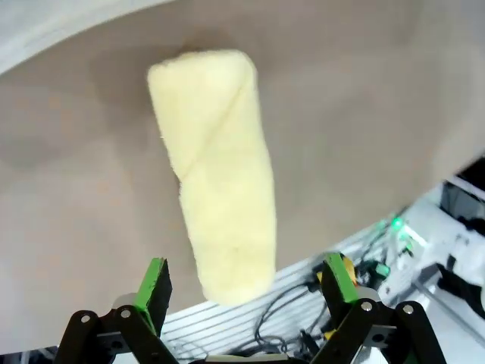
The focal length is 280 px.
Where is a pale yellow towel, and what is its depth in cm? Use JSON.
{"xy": [204, 91], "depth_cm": 16.2}
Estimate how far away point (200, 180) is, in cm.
19.1
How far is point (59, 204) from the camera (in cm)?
21.6
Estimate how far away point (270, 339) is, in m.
0.625
